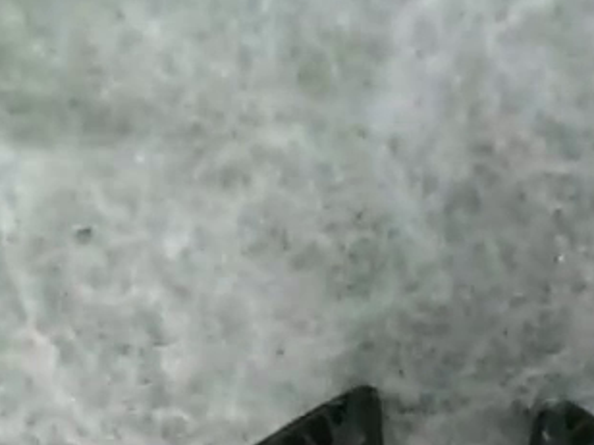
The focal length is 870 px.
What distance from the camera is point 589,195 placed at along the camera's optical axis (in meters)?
0.104

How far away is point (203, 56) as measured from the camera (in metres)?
0.106

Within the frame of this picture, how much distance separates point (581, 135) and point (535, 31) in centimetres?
1.4

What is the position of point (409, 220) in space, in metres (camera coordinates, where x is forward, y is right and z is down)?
(0.108, 0.014, 0.000)

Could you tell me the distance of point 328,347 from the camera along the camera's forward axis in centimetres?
11.5

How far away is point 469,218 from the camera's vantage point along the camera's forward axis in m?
0.107

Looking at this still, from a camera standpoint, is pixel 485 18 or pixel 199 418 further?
pixel 199 418

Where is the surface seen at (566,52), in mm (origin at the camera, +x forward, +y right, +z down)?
(99, 31, -20)

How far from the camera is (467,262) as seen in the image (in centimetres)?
10.9

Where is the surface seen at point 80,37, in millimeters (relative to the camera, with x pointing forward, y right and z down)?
(108, -24, -21)

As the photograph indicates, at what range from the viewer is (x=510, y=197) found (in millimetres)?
106

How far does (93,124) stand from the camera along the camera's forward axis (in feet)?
0.363

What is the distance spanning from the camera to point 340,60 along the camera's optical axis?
10.4 cm

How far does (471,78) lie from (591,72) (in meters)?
0.014

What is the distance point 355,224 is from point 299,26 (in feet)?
0.081

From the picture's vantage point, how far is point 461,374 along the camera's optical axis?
114 millimetres

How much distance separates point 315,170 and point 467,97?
0.81 inches

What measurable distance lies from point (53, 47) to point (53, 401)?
4.7 cm
